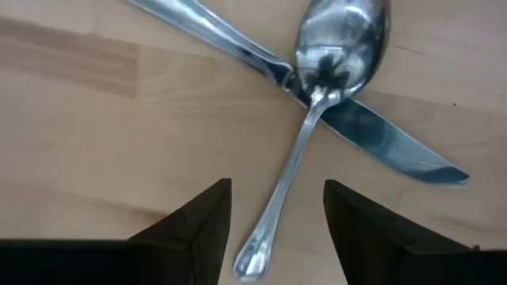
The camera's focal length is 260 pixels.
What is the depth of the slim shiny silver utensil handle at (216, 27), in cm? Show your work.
True size ~ 1.2 cm
Opposite edges: (208, 42), (221, 19)
Apparent size = sqrt((221 - 208)**2 + (42 - 19)**2) = 26 px
Depth = focal length * true size / apparent size = 260 * 1.2 / 26 = 12.0 cm
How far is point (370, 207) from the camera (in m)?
0.08
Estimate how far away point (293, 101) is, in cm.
13.0
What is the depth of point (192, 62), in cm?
12.7
